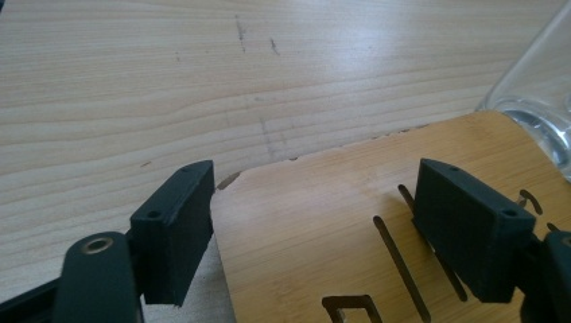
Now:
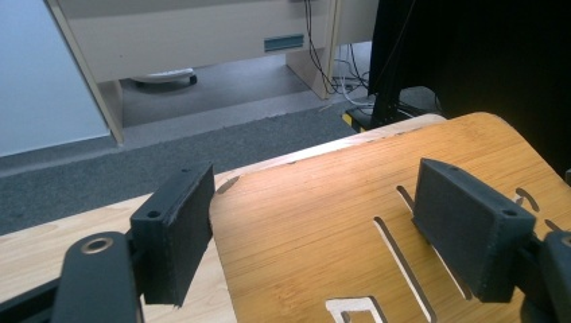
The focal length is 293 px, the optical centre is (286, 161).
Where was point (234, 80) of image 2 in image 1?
out of view
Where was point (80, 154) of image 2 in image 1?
out of view
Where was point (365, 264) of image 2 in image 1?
moved
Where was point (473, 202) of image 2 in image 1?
on the gripper
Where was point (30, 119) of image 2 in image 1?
out of view
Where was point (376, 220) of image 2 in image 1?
moved
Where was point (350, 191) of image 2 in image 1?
moved
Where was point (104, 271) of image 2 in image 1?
on the gripper
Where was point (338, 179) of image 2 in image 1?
moved
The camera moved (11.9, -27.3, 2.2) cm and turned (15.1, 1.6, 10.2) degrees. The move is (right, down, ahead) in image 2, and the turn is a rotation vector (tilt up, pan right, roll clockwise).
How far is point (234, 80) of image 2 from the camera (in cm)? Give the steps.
Same point in image 1: out of view, so can't triangulate
Depth by eye: about 195.4 cm
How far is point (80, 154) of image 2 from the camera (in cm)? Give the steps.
Same point in image 1: out of view, so can't triangulate
Depth by eye: about 137.7 cm
